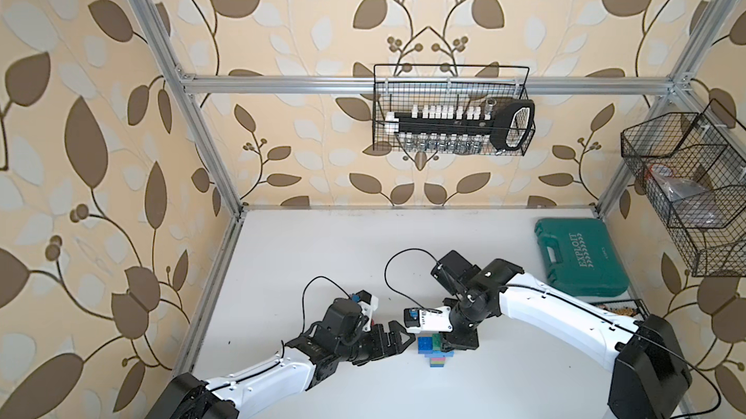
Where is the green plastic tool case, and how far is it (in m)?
(581, 257), 1.037 m
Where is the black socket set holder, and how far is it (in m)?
(503, 124), 0.849 m
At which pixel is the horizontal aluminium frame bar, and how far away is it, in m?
(359, 84), 0.924 m
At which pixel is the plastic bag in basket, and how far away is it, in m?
(694, 203), 0.713 m
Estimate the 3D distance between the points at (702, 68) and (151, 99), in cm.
124.4
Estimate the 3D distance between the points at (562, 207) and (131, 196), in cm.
116.8
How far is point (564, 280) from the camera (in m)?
1.02
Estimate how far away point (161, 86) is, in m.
0.91
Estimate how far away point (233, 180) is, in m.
1.20
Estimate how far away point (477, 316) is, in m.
0.69
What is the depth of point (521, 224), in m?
1.17
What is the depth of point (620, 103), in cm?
98.9
